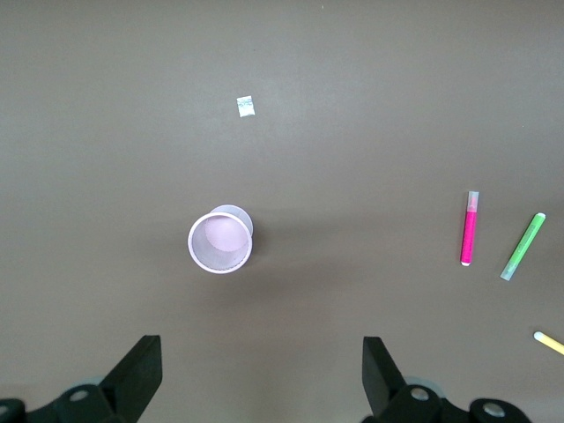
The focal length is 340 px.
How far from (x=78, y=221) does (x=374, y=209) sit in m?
0.501

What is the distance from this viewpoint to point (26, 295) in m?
0.591

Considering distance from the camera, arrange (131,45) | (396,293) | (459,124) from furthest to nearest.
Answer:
(396,293)
(459,124)
(131,45)

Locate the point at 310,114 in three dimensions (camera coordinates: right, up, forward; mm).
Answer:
(42, 164, 554)

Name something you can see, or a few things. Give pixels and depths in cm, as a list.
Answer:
- small pale scrap (246,106): 54.8 cm

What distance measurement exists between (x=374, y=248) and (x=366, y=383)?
1.553 ft

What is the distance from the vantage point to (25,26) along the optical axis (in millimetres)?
516

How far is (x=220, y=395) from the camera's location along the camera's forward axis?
639mm

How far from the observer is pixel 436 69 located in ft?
1.798

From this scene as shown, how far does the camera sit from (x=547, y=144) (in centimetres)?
57.6

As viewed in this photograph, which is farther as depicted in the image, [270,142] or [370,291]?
[370,291]

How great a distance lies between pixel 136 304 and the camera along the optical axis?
1.972 feet

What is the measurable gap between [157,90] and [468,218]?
1.839 feet

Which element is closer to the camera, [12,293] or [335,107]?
[335,107]

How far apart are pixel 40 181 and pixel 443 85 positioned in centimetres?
67.9

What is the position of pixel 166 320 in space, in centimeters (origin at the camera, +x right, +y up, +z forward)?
(-21.2, -18.8, 60.8)

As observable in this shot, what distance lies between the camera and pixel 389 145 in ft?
1.862

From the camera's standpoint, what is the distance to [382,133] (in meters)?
0.564
